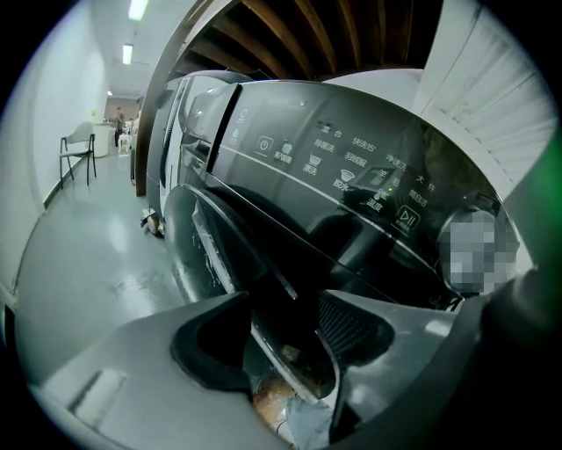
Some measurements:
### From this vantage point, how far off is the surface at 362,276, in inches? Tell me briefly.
The surface at 362,276 appears at a camera distance of 3.8 inches.

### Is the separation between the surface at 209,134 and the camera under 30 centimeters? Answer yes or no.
yes

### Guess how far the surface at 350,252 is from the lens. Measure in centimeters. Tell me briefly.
The distance between the lens and the surface at 350,252 is 9.7 centimeters.

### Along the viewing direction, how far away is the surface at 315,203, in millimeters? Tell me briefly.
The distance between the lens and the surface at 315,203 is 103 millimeters.

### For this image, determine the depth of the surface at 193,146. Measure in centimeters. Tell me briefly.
The distance between the lens and the surface at 193,146 is 19.2 centimeters.

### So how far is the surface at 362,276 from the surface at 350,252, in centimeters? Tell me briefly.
The surface at 362,276 and the surface at 350,252 sit about 2.4 centimeters from each other.

